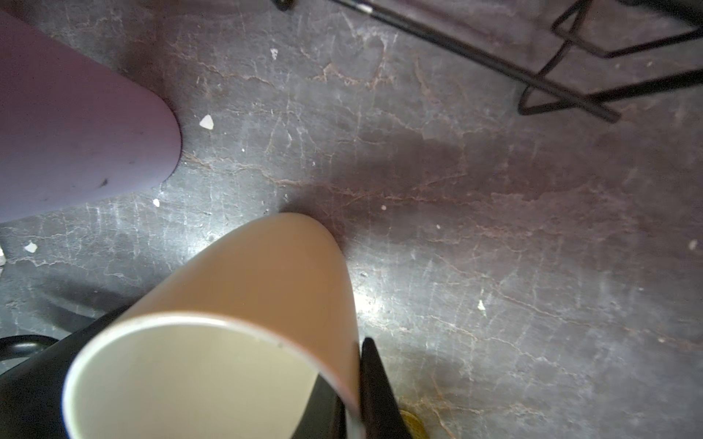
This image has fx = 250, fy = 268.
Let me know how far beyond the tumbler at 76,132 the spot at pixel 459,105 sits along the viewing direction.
approximately 5.7 cm
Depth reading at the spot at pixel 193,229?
approximately 17.1 cm
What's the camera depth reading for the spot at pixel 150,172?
approximately 14.3 cm
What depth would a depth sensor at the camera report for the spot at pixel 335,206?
approximately 16.5 cm
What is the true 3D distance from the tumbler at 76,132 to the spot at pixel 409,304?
approximately 19.1 cm
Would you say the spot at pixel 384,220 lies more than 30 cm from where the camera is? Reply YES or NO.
NO
